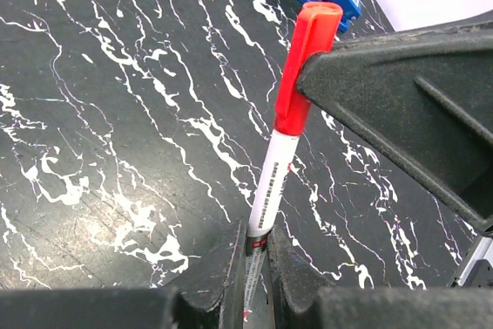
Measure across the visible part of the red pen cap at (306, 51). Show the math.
Actual size ≈ 4.2 cm
Opposite edges: (280, 132), (324, 1)
Apparent size = √((324 - 280)² + (132 - 1)²) = 138 px
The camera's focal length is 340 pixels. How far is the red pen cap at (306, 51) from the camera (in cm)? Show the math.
Distance from the camera = focal length · actual size / apparent size = 340 · 4.2 / 138 = 10.3 cm
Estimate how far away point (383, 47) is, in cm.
9.9
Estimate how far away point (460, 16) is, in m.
0.507
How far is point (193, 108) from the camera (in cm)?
32.0
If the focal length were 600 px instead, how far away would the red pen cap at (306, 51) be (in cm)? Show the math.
Distance from the camera = focal length · actual size / apparent size = 600 · 4.2 / 138 = 18.3 cm
